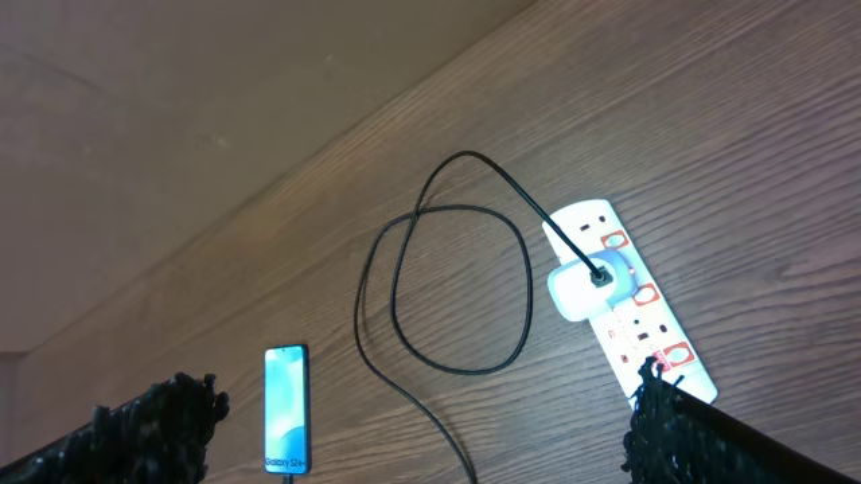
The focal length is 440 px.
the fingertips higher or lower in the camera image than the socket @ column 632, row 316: lower
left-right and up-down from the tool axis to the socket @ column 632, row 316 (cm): 17.7 to the right / 14.6 down
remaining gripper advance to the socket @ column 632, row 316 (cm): 24.6
